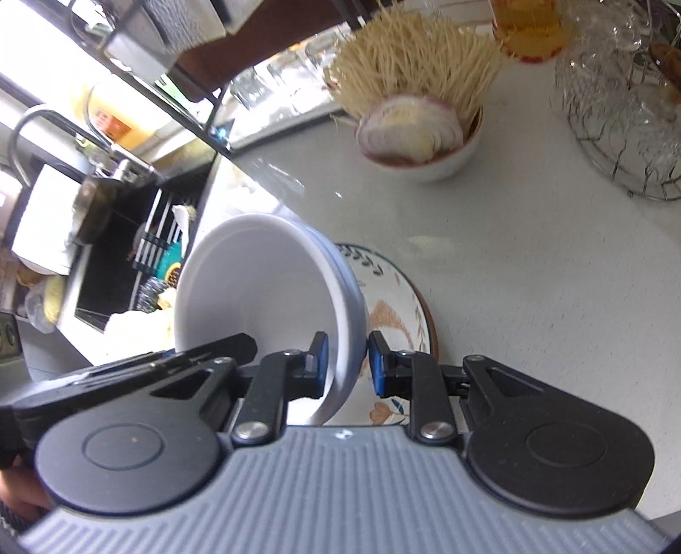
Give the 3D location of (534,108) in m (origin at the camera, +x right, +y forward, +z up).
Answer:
(0.199, 0.260, 0.165)

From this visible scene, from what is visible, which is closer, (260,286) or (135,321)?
(260,286)

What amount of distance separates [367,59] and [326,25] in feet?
0.441

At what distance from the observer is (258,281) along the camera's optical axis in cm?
17.1

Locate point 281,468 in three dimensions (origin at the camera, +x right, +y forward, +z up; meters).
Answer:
(-0.011, 0.046, -0.035)

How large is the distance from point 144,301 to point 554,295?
26.07 inches

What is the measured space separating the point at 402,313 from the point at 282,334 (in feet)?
0.300

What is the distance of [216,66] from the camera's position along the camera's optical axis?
1.194 feet

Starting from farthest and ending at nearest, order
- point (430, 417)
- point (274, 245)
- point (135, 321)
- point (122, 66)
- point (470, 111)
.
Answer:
point (135, 321)
point (122, 66)
point (470, 111)
point (274, 245)
point (430, 417)

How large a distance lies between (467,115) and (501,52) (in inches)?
2.84

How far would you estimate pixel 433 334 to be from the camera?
0.203m

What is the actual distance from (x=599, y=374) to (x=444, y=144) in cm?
21.1

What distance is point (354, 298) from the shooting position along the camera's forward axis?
12.3 centimetres

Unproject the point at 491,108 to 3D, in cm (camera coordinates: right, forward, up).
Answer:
(15.6, 28.4, 16.8)

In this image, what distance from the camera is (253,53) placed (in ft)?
1.120

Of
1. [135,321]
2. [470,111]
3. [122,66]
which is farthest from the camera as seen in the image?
[135,321]

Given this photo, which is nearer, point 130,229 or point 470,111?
point 470,111

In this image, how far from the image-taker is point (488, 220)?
25.2cm

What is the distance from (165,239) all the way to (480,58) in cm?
68.9

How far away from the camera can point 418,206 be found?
289mm

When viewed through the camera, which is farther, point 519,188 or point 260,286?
point 519,188

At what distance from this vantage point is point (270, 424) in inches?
2.30

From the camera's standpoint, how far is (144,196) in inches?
28.15
